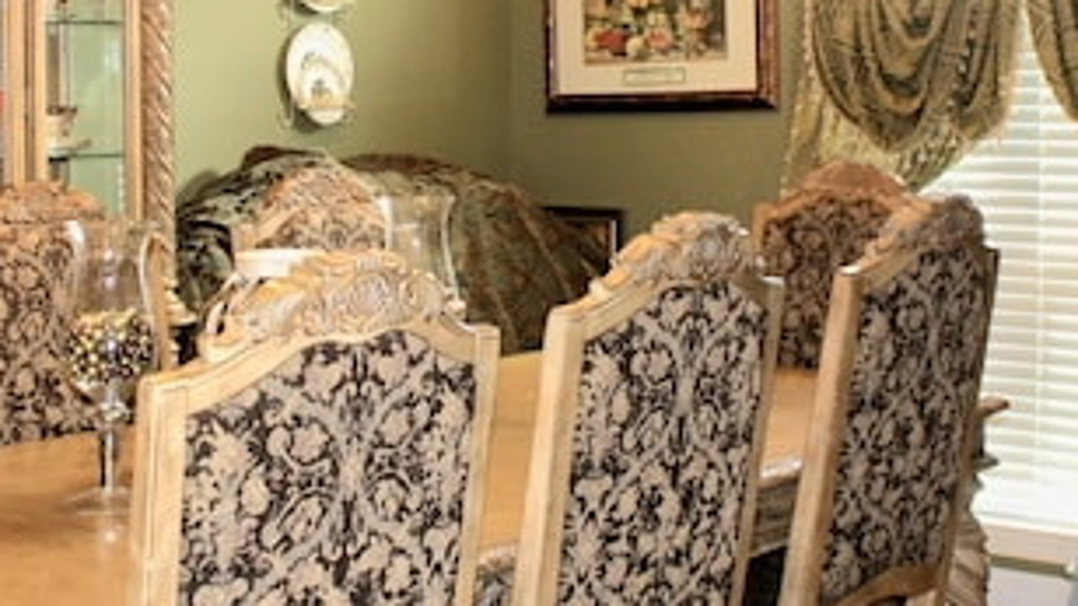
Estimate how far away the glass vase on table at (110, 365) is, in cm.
261.5
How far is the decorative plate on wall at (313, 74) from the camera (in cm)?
538.7
